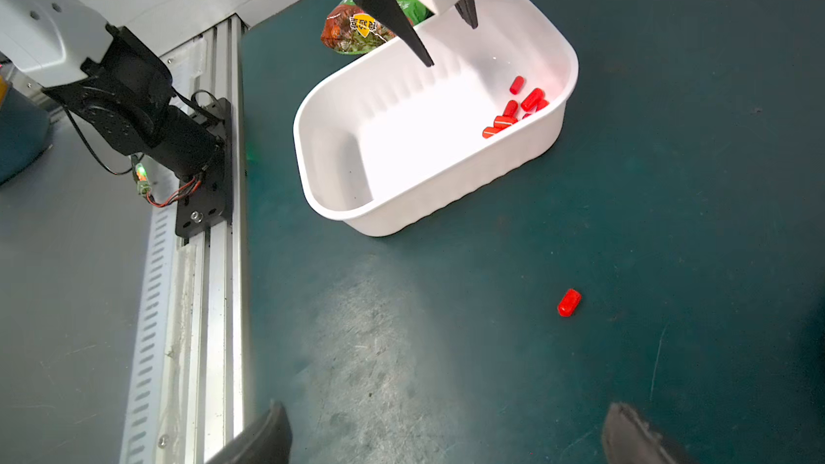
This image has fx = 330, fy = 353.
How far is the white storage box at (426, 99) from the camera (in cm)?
33.2
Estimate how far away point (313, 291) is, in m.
0.324
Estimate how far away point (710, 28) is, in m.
0.329
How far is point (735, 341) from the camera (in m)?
0.222
